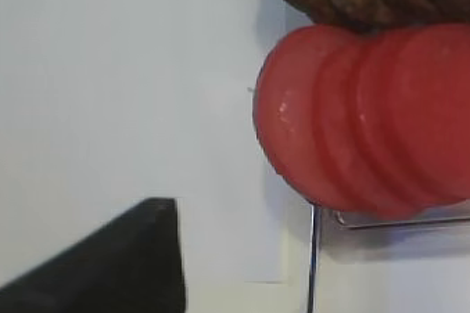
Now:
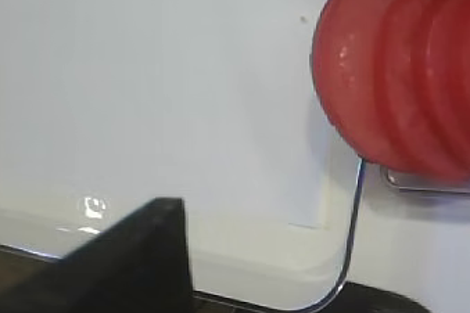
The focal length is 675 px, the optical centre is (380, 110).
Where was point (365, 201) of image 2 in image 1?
[323, 250]
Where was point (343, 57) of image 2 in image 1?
[282, 112]
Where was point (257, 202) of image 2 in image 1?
[222, 266]
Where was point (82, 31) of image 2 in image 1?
[43, 126]
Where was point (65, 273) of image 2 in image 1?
on the gripper
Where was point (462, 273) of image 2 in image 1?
[421, 306]
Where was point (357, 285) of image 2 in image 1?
out of view
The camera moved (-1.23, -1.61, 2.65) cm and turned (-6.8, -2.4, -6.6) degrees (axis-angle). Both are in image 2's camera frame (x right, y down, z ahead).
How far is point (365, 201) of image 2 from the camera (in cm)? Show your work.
Same point in image 1: (323, 250)
Lens distortion: small
Without the rotation = (323, 250) rotated by (6.8, 2.4, 6.6) degrees = (341, 162)
Shift in y = 162 − 201 = -39 px
Pixels from centre = 162 − 110 = 52 px
Depth = (focal length × move down − pixels from centre × move ahead) ÷ shift = (675 × (-1.61) − 52 × 2.65) ÷ (-39) = (-1086.75 − 137.8) ÷ (-39) = -1224.55 ÷ (-39) = 31.4 cm
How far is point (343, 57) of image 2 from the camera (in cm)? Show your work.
Same point in image 1: (282, 112)
Lens distortion: small
Without the rotation = (282, 112) rotated by (6.8, 2.4, 6.6) degrees = (315, 22)
Shift in y = 22 − 57 = -35 px
Pixels from centre = 22 − 110 = -88 px
Depth = (focal length × move down − pixels from centre × move ahead) ÷ shift = (675 × (-1.61) − (-88) × 2.65) ÷ (-35) = (-1086.75 − (-233.2)) ÷ (-35) = -853.55 ÷ (-35) = 24.4 cm
